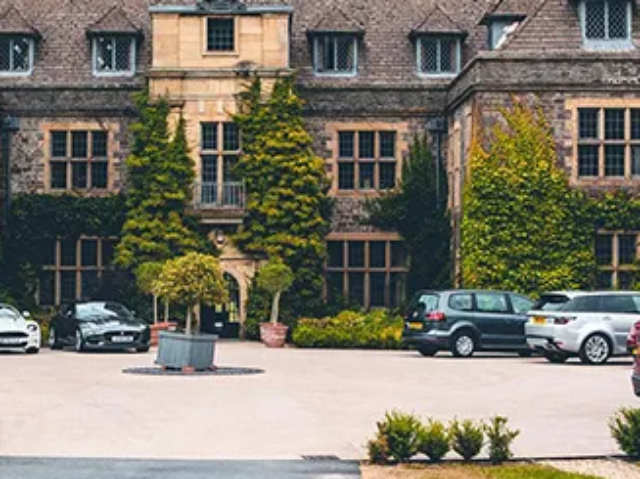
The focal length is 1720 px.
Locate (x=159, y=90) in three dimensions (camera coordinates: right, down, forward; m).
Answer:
(-4.39, -4.07, 46.81)

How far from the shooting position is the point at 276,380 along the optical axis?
32.5m

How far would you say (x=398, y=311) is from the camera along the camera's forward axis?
155 feet

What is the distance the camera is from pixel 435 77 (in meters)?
48.3

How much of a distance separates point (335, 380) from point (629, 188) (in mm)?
14745

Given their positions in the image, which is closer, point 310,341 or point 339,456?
point 339,456

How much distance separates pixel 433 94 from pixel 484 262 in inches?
255

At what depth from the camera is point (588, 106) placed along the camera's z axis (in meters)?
44.3

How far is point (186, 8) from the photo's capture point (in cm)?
4647

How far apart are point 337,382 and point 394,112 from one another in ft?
56.8

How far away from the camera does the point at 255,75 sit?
1834 inches

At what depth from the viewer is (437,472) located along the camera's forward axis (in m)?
19.9

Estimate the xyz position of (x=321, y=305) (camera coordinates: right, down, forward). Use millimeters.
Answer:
(42, 1784, 46501)

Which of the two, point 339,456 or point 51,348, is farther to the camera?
point 51,348

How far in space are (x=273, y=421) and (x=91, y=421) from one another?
8.67 feet

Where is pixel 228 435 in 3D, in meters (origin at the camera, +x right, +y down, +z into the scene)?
(-1.25, 2.65, 23.42)

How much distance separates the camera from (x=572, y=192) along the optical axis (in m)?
43.9

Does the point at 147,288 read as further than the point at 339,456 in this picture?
Yes

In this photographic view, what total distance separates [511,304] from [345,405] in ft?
44.2

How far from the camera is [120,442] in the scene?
22464mm

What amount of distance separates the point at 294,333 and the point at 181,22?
30.4 feet
